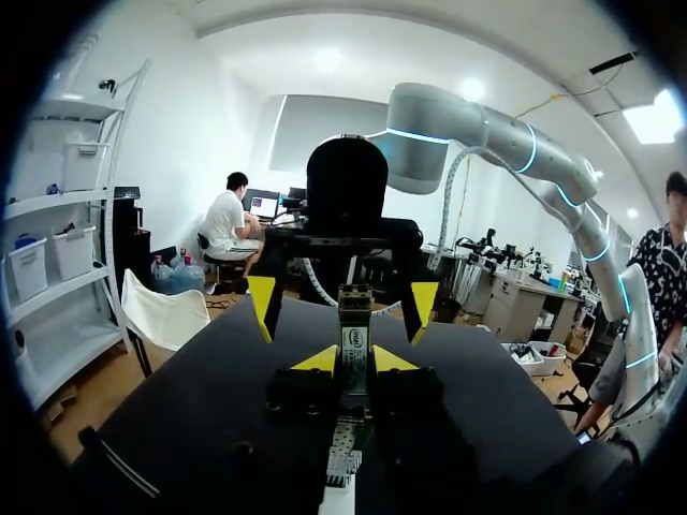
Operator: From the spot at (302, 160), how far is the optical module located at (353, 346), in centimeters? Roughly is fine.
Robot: Roughly 306 cm
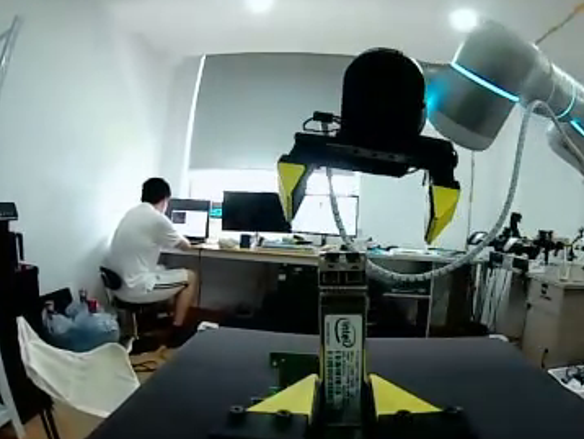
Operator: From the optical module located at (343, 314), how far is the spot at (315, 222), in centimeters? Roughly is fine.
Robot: Roughly 281 cm
